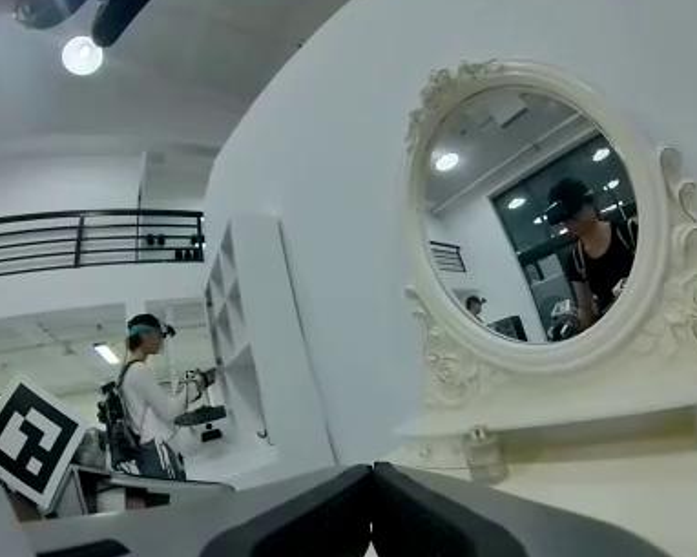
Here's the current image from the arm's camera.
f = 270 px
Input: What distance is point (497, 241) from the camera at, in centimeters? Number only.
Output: 52.4
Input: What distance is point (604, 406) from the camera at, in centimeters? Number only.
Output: 26.1
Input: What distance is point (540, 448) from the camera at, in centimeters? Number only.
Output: 36.4
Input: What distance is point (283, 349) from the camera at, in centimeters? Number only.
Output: 114.9
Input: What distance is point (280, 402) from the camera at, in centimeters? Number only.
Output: 103.6
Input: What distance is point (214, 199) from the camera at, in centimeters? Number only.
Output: 276.1
